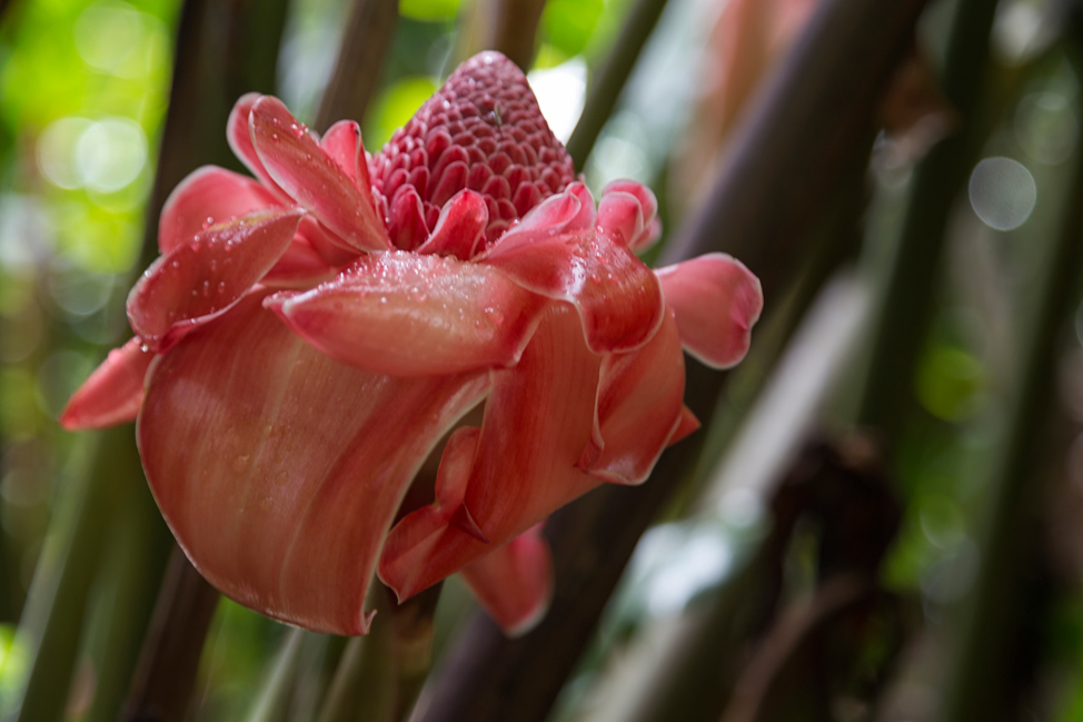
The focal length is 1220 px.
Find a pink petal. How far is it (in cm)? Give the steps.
Location: (288, 464)
Endpoints: (185, 337), (368, 617)
Size in the image = √((368 - 185)² + (617 - 337)²) = 334 px
Real size ≈ 6.3 cm
Depth = focal length · real size / size in the image = 1220 · 6.3 / 334 = 23.0 cm
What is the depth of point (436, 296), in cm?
22.2
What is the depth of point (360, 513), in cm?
22.7
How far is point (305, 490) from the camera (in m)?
0.226
